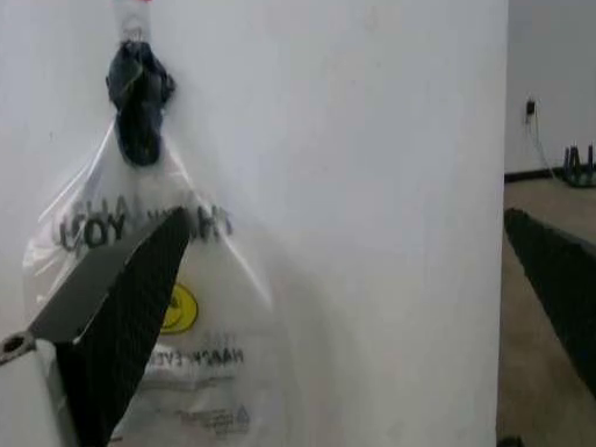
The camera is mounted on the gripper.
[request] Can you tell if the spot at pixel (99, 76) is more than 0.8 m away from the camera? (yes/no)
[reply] No
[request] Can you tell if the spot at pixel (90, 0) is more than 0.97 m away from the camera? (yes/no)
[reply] No
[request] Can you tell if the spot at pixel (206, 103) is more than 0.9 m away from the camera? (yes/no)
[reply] No
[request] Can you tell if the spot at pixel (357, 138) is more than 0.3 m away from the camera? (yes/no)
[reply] Yes
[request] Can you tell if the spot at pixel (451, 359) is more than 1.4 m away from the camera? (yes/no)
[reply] No
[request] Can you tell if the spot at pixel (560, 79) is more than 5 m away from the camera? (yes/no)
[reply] No
